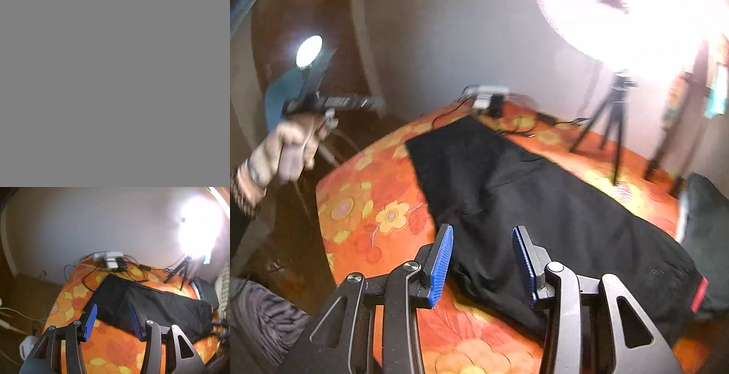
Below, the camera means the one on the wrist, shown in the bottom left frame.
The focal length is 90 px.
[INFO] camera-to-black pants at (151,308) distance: 29 cm
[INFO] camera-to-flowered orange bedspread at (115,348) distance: 19 cm
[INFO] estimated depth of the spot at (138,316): 8 cm
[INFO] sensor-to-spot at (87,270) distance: 40 cm
